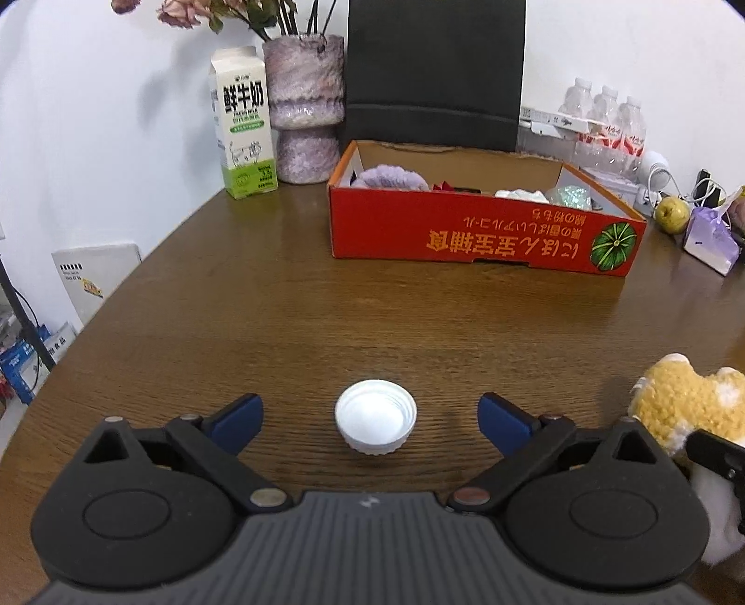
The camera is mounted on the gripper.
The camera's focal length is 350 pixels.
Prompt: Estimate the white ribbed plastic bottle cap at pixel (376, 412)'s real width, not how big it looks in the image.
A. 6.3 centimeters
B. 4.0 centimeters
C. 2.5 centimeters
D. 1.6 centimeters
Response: B

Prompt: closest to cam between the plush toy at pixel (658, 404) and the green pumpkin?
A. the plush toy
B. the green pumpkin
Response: A

